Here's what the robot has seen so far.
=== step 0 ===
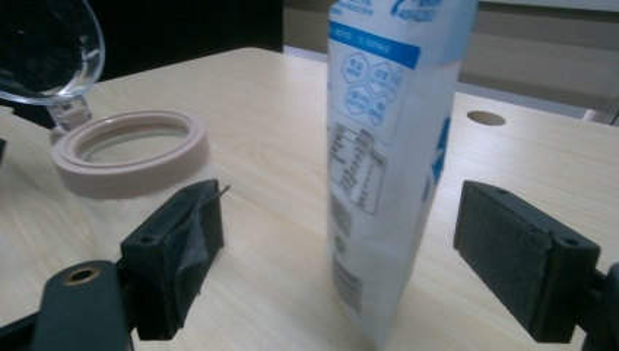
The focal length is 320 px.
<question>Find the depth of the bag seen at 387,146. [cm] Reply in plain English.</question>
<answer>Looking through the camera, the bag seen at 387,146 is about 13 centimeters away.</answer>
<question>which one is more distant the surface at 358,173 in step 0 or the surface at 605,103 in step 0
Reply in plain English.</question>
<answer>From the camera's viewpoint, the farther of the surface at 358,173 in step 0 and the surface at 605,103 in step 0 is the surface at 605,103 in step 0.</answer>
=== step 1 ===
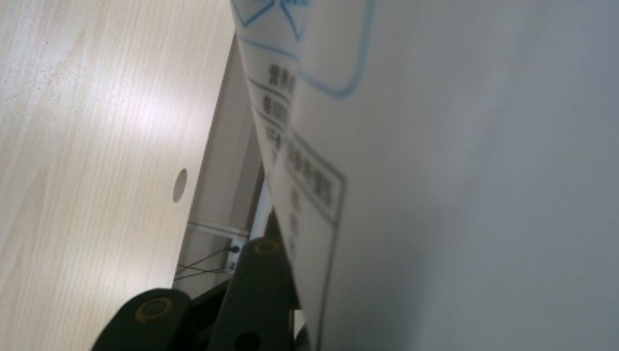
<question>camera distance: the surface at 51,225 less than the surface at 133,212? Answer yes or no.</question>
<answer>yes</answer>
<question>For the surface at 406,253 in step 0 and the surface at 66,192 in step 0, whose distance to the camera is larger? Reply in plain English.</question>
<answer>Given the surface at 406,253 in step 0 and the surface at 66,192 in step 0, the farther one from the lens is the surface at 66,192 in step 0.</answer>
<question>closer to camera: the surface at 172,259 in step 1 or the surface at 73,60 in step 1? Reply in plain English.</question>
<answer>Measured from the camera, the closer of the surface at 172,259 in step 1 and the surface at 73,60 in step 1 is the surface at 73,60 in step 1.</answer>
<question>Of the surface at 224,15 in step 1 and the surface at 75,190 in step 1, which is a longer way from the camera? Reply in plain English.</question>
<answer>Of the surface at 224,15 in step 1 and the surface at 75,190 in step 1, the camera is farther from the surface at 224,15 in step 1.</answer>
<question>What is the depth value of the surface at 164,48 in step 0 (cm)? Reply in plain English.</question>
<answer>The surface at 164,48 in step 0 lies at roughly 97 centimeters from the camera.</answer>
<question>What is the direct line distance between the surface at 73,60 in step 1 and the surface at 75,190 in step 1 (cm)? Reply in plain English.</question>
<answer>Measured in 3D, the distance from the surface at 73,60 in step 1 to the surface at 75,190 in step 1 is 8 centimeters.</answer>
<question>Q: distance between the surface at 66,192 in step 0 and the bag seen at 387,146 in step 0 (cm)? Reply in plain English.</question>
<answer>The straight-line distance between the surface at 66,192 in step 0 and the bag seen at 387,146 in step 0 is 30 centimeters.</answer>
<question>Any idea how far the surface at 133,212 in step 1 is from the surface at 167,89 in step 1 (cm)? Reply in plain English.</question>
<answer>The Euclidean distance from the surface at 133,212 in step 1 to the surface at 167,89 in step 1 measures 13 centimeters.</answer>
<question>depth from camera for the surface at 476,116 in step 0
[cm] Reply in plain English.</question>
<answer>The z-distance from the camera to the surface at 476,116 in step 0 is 44 centimeters.</answer>
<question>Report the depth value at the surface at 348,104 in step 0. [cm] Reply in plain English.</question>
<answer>The range from the camera to the surface at 348,104 in step 0 is 14 centimeters.</answer>
